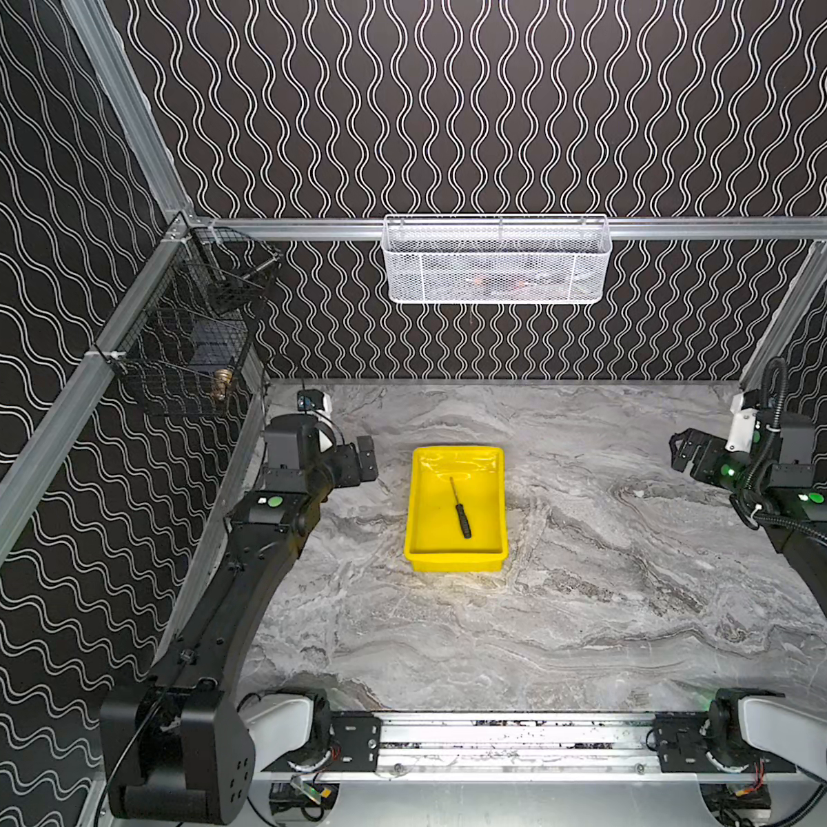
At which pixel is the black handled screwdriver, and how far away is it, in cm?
(466, 531), 96.4 cm
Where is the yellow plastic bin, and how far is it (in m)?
(435, 541), 0.959 m
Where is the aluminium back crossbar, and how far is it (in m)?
(241, 229), 0.938 m
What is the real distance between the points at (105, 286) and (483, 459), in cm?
69.5
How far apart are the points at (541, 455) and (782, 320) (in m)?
0.589
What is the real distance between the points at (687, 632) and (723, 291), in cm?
68.9
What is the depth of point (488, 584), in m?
0.918
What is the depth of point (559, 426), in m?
1.149
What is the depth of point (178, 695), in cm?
41.2
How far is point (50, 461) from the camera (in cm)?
61.6
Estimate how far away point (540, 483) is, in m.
1.058
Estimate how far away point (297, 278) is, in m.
1.057
